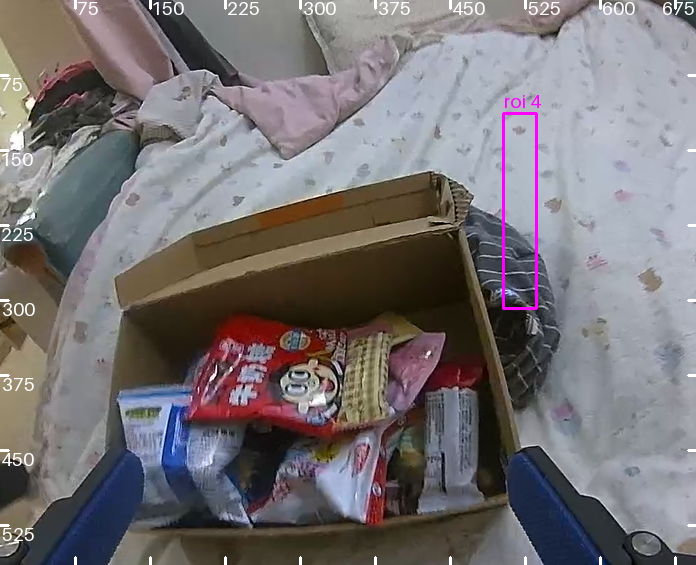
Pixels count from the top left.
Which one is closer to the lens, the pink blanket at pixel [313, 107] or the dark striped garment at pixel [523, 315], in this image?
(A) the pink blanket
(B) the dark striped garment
(B) the dark striped garment
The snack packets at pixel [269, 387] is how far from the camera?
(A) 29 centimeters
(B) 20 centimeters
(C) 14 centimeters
(A) 29 centimeters
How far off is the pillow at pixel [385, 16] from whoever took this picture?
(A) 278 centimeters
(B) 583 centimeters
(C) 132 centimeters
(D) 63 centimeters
(C) 132 centimeters
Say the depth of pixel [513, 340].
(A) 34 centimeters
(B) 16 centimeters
(A) 34 centimeters
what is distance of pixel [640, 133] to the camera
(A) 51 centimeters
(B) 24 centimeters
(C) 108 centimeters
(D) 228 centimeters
(A) 51 centimeters
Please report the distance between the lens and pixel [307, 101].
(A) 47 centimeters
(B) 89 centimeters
(B) 89 centimeters
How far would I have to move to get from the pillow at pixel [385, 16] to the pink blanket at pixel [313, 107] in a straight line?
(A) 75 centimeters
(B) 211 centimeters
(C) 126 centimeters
(A) 75 centimeters
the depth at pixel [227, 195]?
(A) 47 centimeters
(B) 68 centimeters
(B) 68 centimeters
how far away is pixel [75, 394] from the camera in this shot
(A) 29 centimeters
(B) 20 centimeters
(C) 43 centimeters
(C) 43 centimeters
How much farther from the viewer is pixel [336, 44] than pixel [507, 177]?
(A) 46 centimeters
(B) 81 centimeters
(B) 81 centimeters
